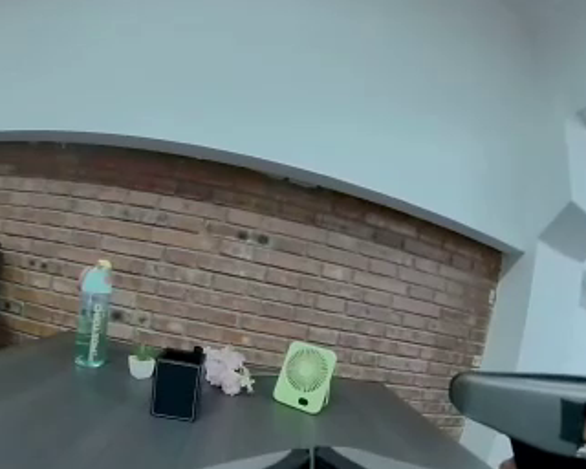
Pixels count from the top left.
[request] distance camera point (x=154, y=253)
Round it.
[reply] Around 37 in.
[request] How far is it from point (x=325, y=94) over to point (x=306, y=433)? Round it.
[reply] Around 41 in.
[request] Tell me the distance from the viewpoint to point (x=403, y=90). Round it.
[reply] Around 41 in.
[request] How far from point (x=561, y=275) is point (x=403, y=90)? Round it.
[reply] Around 43 in.
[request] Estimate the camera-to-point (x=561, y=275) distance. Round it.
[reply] Around 38 in.
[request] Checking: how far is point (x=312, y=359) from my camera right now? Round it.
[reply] Around 26 in.
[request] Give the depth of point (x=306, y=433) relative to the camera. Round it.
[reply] Around 19 in.
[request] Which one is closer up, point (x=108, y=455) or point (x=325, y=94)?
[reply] Point (x=108, y=455).
